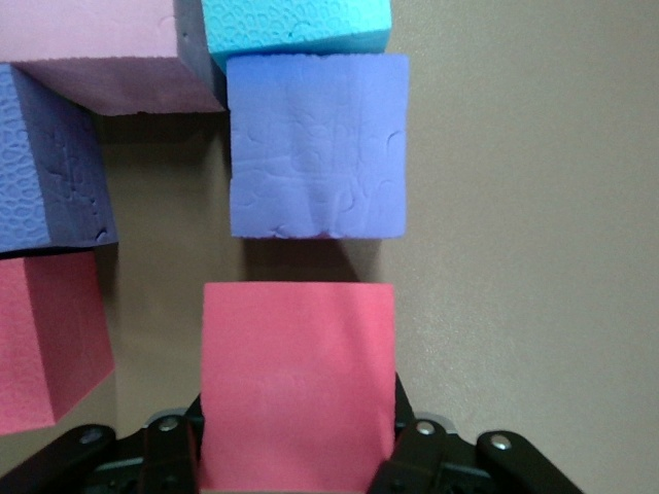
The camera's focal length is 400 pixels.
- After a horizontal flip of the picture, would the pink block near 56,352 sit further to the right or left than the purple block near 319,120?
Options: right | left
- right
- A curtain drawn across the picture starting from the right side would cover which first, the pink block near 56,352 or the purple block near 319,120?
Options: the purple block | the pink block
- the purple block
